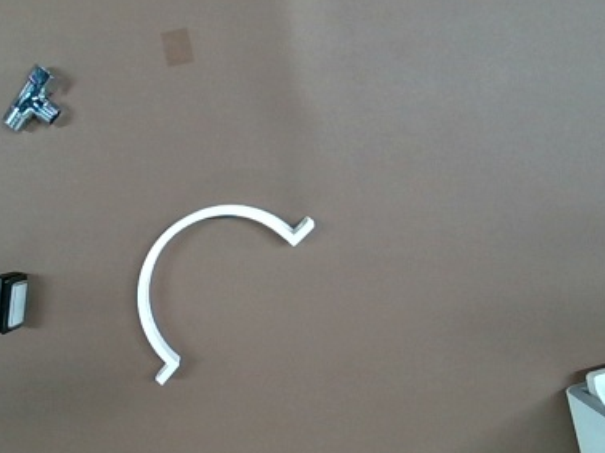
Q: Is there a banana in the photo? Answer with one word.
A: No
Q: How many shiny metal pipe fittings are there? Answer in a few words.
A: Just one
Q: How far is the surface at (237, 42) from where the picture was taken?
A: roughly 21.2 inches
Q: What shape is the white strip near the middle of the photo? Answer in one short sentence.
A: It is a C-shaped arc with ends that bend outward.
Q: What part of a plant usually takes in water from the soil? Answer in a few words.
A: The roots
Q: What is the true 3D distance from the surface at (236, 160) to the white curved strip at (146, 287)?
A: roughly 5.4 inches
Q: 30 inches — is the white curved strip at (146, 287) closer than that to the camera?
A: yes
